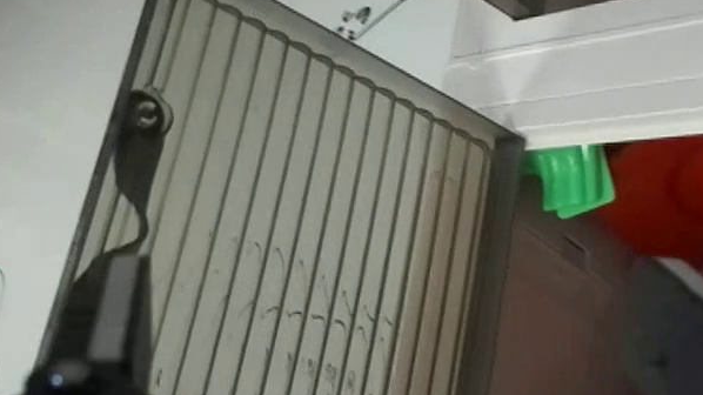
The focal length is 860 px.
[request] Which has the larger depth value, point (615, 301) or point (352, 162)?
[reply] Point (615, 301)
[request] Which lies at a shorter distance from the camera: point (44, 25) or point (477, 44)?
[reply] Point (477, 44)
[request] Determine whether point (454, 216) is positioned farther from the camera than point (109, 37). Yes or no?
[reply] No
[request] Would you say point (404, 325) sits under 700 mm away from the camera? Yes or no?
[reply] Yes
